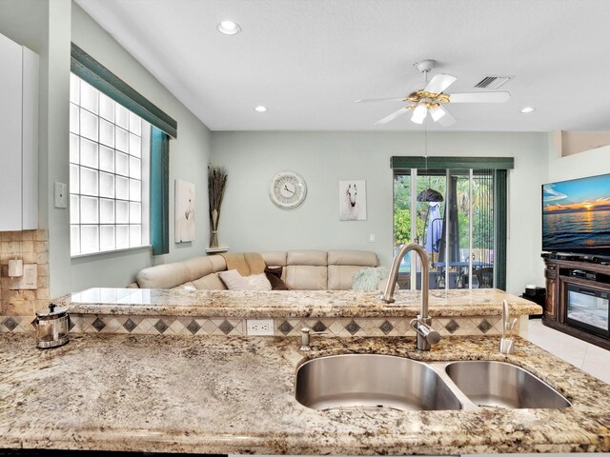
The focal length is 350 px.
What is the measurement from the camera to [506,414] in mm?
828

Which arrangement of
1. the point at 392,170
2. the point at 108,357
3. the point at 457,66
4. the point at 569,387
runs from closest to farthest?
the point at 569,387, the point at 108,357, the point at 457,66, the point at 392,170

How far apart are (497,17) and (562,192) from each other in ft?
10.6

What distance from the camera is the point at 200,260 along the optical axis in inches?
149

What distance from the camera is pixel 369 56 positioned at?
8.87 ft

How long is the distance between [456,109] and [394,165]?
125 centimetres

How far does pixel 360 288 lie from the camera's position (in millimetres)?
4145

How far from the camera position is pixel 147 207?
315 cm

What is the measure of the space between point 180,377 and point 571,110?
190 inches

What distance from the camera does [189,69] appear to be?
9.55 feet

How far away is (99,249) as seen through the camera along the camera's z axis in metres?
2.50

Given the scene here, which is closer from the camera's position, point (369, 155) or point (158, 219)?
point (158, 219)

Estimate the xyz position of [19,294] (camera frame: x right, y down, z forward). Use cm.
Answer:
(-123, 28, 150)

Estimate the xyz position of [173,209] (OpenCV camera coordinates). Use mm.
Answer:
(-1324, -188, 3518)

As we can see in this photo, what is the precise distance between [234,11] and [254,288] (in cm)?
278

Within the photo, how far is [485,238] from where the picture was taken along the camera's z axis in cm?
518

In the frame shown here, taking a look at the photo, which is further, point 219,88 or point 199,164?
point 199,164

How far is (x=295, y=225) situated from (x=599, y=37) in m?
3.64

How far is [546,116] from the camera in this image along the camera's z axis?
4.18m

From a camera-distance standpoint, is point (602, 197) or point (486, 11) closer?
point (486, 11)

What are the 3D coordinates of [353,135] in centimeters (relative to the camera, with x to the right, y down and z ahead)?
(70, -135, 505)

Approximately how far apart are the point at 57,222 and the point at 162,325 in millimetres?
755

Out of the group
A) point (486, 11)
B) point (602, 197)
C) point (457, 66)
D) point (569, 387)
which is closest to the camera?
point (569, 387)
